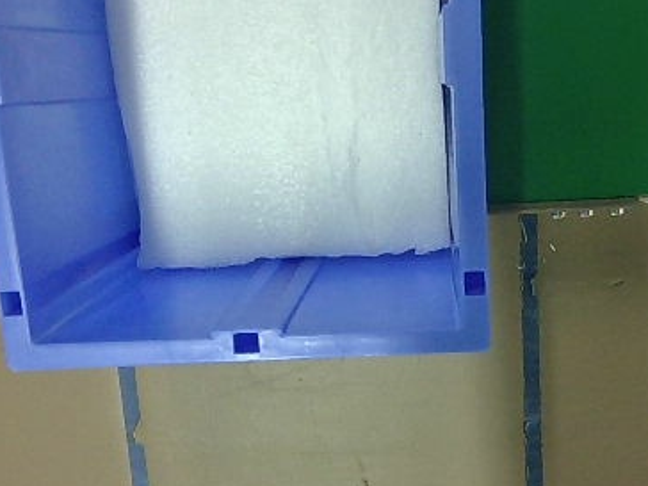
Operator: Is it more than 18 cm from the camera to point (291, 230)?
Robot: Yes
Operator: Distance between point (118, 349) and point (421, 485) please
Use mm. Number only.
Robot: 228
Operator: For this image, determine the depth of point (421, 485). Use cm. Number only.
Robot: 49.8
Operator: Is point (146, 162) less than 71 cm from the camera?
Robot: Yes
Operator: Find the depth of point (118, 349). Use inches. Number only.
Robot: 13.9
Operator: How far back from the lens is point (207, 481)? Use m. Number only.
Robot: 0.514
